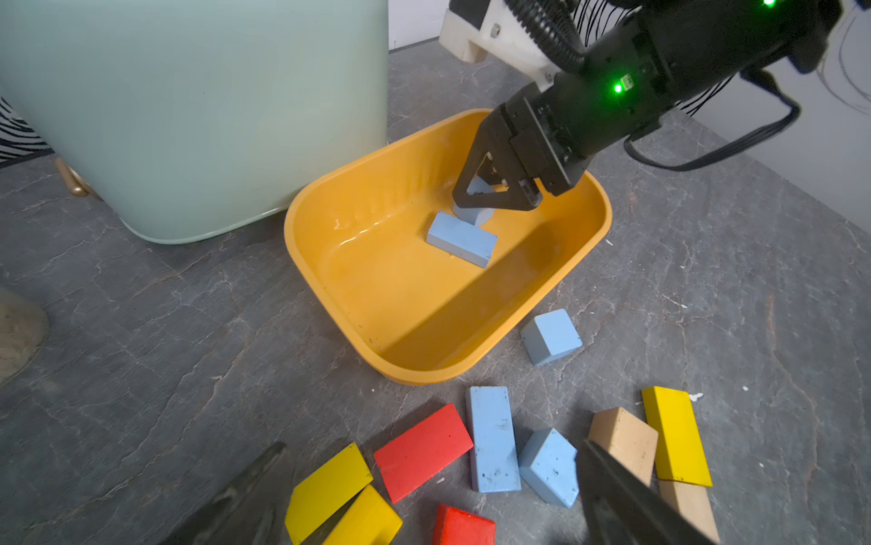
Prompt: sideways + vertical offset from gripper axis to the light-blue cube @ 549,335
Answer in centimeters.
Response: The in-plane displacement from the gripper axis to the light-blue cube @ 549,335 amounts to 8.8 cm right and 5.5 cm down.

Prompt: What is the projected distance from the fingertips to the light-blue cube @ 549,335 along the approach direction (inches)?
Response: The along-axis distance from the fingertips to the light-blue cube @ 549,335 works out to 4.9 in.

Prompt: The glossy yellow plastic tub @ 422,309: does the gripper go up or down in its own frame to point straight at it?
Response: In the gripper's frame, pointing straight at the glossy yellow plastic tub @ 422,309 requires the gripper to move down.

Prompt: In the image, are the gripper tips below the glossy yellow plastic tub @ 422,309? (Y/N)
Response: Y.

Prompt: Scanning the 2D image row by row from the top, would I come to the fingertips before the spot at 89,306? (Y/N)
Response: N.

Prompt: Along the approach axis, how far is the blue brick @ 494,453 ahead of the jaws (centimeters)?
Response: Looking down the gripper's axis, the fingertips are behind the blue brick @ 494,453 by 6.7 cm.

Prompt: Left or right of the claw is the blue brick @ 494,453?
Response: Measured against the claw, the blue brick @ 494,453 lies right.

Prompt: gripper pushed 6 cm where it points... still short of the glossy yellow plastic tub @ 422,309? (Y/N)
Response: Y

